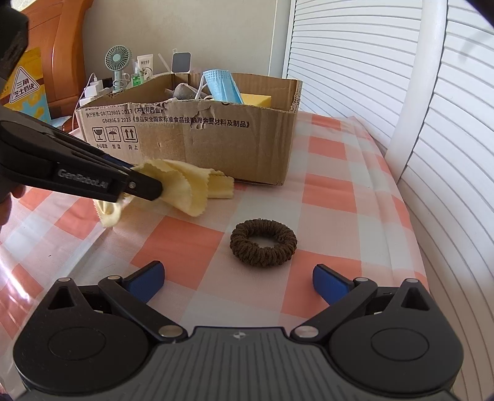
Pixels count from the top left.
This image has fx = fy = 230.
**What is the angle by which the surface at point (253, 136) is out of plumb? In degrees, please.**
0°

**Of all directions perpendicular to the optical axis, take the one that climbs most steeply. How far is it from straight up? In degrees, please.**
40°

